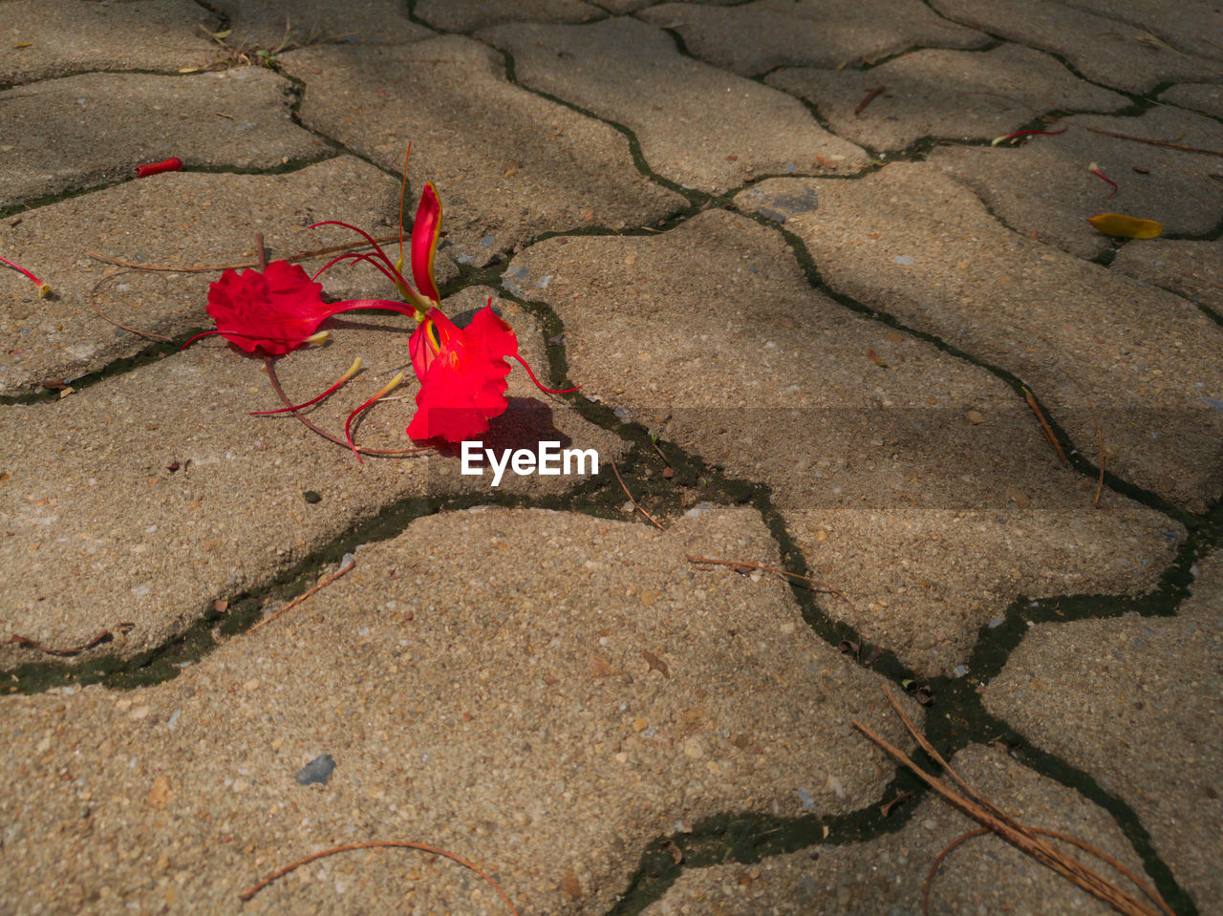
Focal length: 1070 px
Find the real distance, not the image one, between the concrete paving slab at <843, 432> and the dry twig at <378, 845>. 5.9 inches
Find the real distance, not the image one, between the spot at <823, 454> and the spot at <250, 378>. 5.8 inches
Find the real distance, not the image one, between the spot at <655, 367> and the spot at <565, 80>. 6.8 inches
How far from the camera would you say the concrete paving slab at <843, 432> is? 10.8 inches
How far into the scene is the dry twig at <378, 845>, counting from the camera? 8.0 inches
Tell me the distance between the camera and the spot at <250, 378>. 10.9 inches
